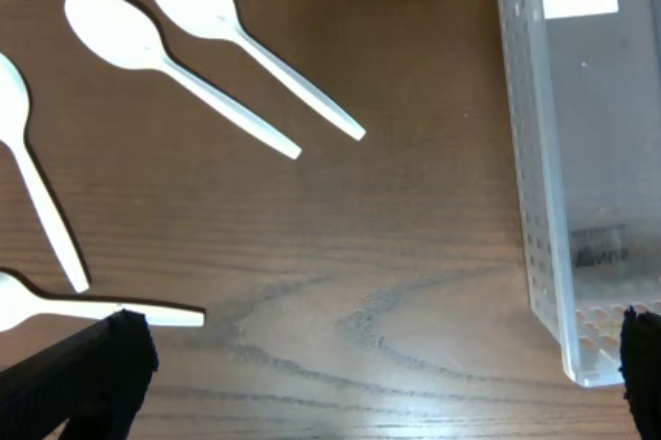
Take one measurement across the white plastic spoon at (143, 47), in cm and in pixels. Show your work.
True size ≈ 14.2 cm
Edge pixels: (65, 0), (258, 116)
Size in pixels = √((258 − 65)² + (116 − 0)²) = 225 px
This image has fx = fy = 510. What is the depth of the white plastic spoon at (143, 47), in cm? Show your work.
Depth = focal length × true size ÷ size in pixels = 510 × 14.2 ÷ 225 = 32.2 cm
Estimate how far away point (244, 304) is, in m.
0.32
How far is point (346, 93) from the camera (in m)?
0.33
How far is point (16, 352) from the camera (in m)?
0.31
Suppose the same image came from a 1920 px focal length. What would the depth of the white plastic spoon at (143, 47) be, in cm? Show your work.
Depth = focal length × true size ÷ size in pixels = 1920 × 14.2 ÷ 225 = 121.2 cm
